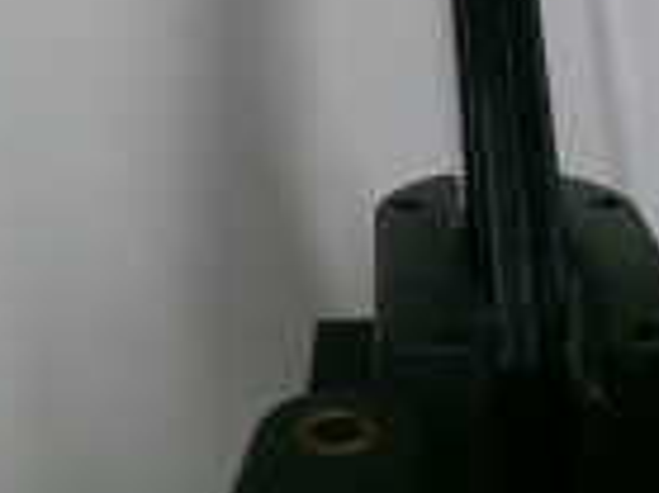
- So how far away from us is the point at 424,319 in this picture in cm? Roughly is fine. Answer in JSON.
- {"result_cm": 8}
- Give me the depth of the point at 618,267. (in cm) Roughly is fine. Answer in JSON.
- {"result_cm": 9}
- Estimate how far from the lens the point at 647,452 is. (in cm) Roughly is fine. Answer in JSON.
- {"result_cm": 8}
